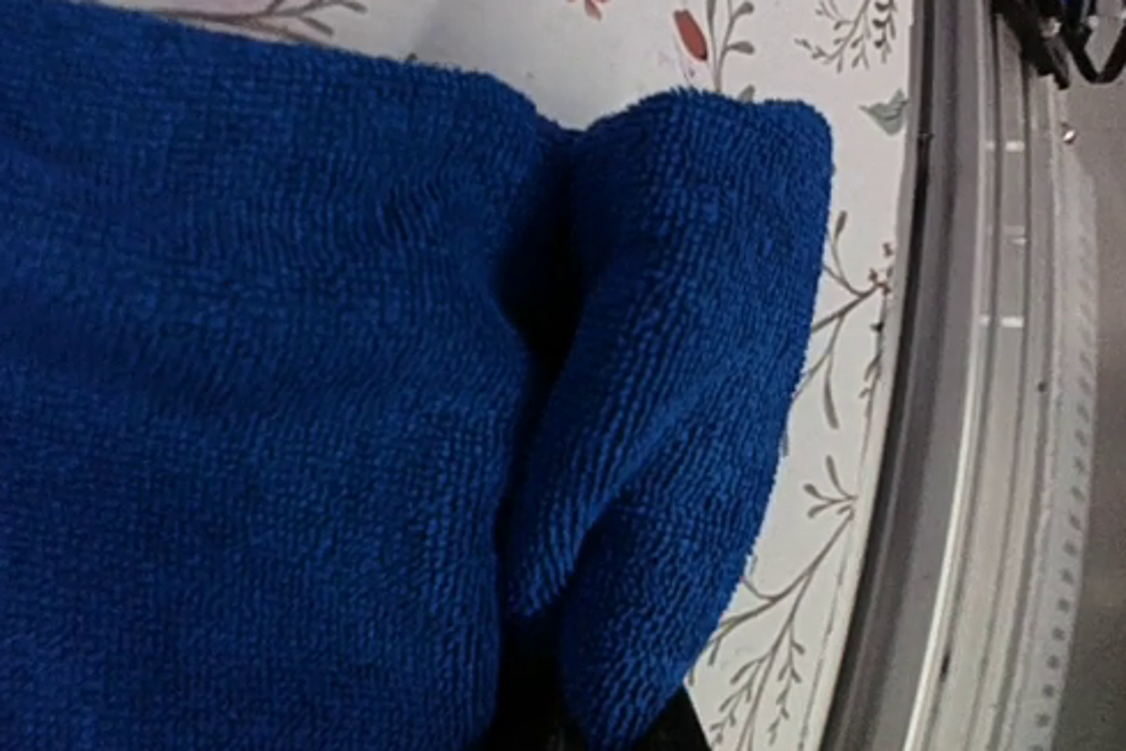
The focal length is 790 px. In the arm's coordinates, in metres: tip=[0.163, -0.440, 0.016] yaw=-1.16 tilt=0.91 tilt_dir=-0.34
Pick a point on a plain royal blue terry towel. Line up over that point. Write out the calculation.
Plain royal blue terry towel: pixel (312, 374)
Where the gripper would land: (538, 679)
Gap right in the picture ≈ -0.040 m
Gap up in the picture ≈ 0.040 m
Picture right, in the arm's axes = (cos(yaw), sin(yaw)) = (cos(-1.16), sin(-1.16)) = (0.399, -0.917)
Picture up, in the arm's axes = (-sin(yaw), cos(yaw)) = (0.917, 0.399)
Move = gap right × picture right + gap up × picture up = -0.040 × (0.399, -0.917) + 0.040 × (0.917, 0.399) = (0.021, 0.053) m
New position = tip + move = (0.163, -0.440) + (0.021, 0.053) = (0.184, -0.387) m
Distance to move = √(0.021² + 0.053²) = 0.057 m
Already lined up (within 0.02 m)? 0.057 ≥ 0.02, so no
